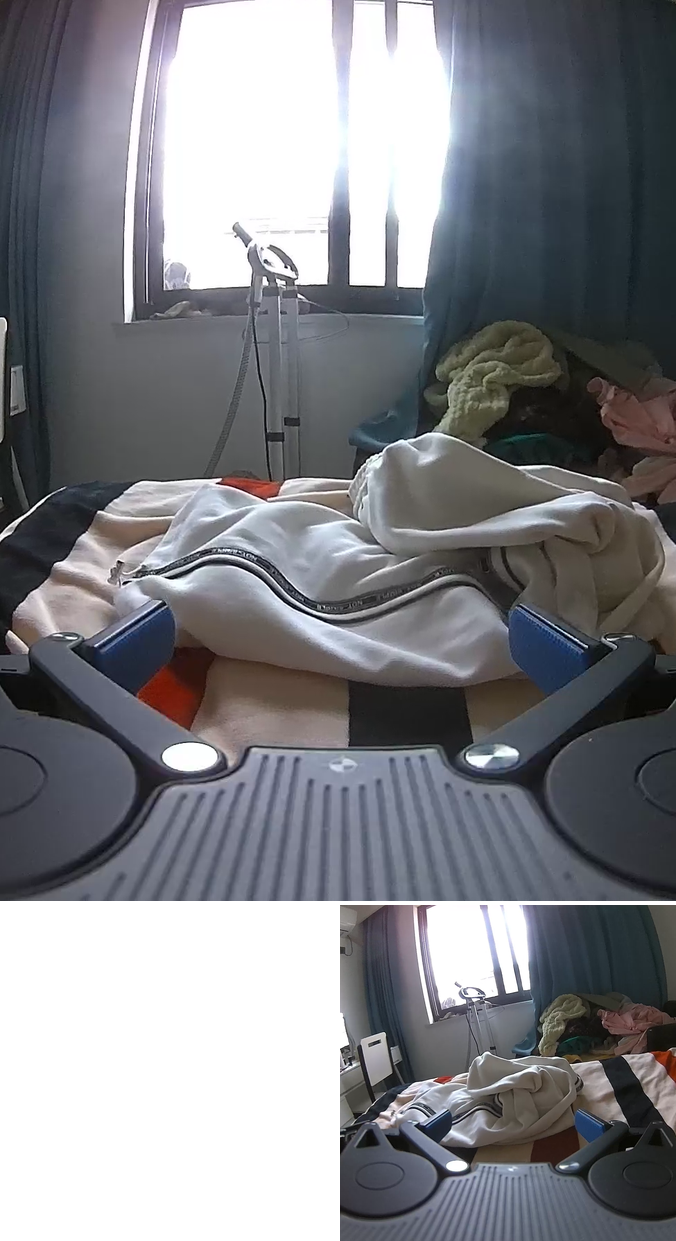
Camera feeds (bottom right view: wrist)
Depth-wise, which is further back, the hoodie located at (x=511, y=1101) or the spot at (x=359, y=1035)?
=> The spot at (x=359, y=1035).
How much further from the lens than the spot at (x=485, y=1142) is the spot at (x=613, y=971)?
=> Approx. 1.04 metres.
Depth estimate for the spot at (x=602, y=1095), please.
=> Approx. 0.45 metres.
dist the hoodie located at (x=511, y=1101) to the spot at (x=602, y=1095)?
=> Approx. 0.25 metres.
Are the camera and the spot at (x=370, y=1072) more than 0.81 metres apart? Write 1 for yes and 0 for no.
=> 1
